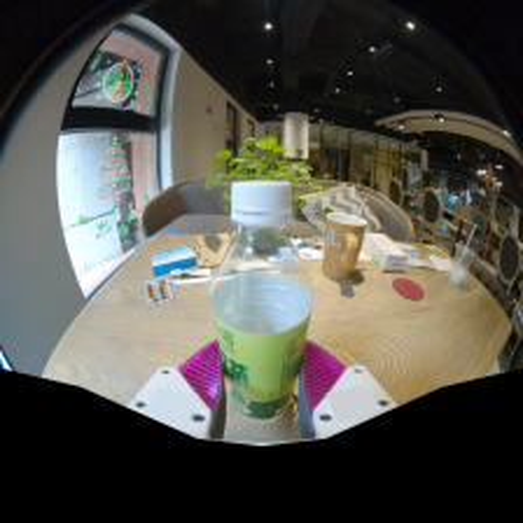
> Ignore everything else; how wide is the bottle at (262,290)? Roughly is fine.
48 mm
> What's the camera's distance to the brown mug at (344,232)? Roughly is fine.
367 mm
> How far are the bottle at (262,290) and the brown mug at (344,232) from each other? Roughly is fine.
328 mm
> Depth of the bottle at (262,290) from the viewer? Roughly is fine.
86 mm
